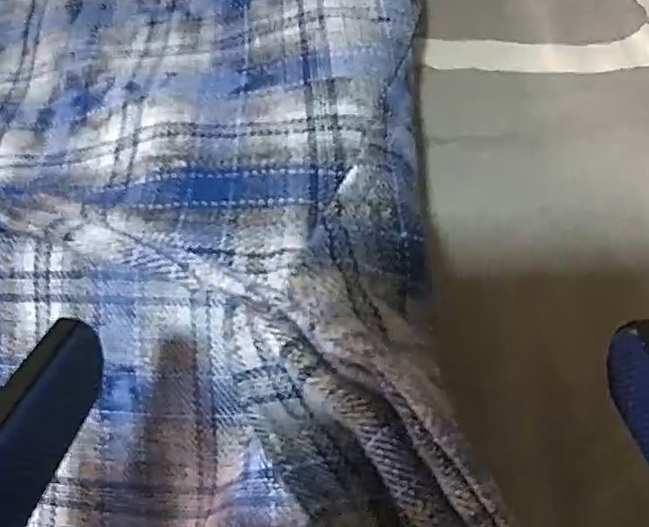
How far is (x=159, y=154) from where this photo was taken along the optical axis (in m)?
0.145

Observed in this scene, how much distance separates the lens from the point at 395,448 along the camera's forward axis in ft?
0.346

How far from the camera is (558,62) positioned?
173 millimetres

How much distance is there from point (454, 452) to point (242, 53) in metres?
0.125

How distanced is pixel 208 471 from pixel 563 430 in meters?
0.085

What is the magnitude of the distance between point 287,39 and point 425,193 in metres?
0.059

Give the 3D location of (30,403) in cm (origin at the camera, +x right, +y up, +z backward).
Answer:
(-4.8, -2.5, -8.9)

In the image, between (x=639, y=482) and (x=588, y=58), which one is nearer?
(x=639, y=482)

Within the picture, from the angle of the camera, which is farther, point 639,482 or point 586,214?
point 586,214

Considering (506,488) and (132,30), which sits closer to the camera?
(506,488)

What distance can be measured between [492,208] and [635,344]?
0.221ft

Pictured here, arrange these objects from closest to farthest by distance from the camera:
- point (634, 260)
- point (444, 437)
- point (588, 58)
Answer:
1. point (444, 437)
2. point (634, 260)
3. point (588, 58)

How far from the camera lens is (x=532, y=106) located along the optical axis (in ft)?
0.553

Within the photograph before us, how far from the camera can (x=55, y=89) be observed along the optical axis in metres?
0.182

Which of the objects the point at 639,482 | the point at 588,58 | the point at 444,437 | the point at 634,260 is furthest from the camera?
the point at 588,58

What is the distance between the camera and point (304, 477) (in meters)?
0.106

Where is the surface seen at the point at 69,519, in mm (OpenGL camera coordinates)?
(-63, -66, -130)

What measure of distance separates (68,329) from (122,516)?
0.054 m

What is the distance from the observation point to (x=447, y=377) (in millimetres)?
143

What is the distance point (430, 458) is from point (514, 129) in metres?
0.104

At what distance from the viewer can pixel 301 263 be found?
11.5 centimetres

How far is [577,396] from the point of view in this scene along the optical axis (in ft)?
0.451

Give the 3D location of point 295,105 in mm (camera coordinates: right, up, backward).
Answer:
(-8, 40, -147)
